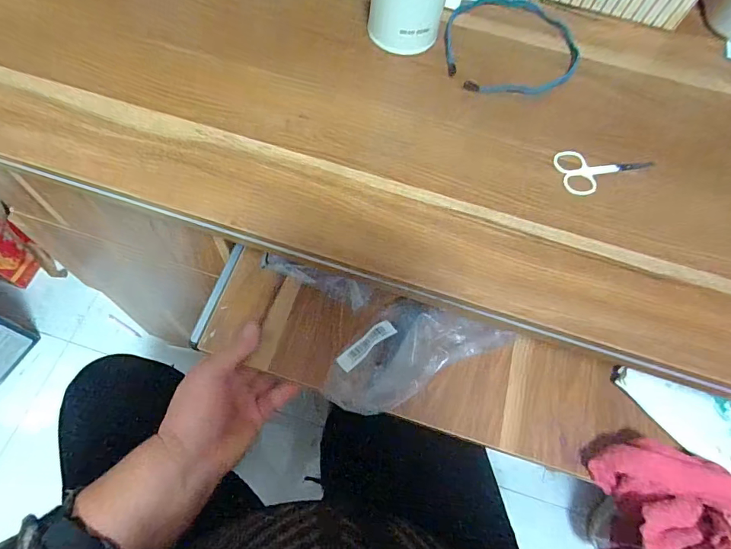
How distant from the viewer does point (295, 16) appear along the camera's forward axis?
1.371ft

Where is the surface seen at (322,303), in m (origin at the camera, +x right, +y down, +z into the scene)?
(-0.041, 0.027, 0.393)

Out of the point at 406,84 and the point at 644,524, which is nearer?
the point at 644,524

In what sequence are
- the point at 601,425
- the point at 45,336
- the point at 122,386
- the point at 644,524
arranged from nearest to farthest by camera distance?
the point at 644,524, the point at 601,425, the point at 122,386, the point at 45,336

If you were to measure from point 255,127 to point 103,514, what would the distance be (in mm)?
298

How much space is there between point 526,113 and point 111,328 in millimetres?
1035

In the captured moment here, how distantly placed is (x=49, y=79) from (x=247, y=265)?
23.1 centimetres

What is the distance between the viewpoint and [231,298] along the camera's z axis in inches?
15.03

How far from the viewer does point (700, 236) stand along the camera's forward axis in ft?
1.119

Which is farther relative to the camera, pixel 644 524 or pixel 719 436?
pixel 719 436

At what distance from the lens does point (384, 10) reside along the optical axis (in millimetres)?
386

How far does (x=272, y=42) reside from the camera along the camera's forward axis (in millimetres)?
403

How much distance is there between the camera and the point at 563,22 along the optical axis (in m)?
0.427

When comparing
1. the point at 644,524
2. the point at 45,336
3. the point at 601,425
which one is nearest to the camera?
the point at 644,524

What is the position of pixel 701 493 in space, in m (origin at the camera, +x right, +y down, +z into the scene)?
(0.246, 0.162, 0.323)

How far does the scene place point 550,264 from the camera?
31.9cm

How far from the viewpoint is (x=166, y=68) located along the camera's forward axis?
14.99 inches

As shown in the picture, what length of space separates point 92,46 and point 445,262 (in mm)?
374

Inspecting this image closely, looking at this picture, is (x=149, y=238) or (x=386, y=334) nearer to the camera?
(x=386, y=334)

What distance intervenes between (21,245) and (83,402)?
70.2 centimetres

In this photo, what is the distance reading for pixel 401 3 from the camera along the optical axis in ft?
1.236

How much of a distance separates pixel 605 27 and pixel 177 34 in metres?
0.413

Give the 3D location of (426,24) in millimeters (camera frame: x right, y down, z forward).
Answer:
(52, -217, 385)
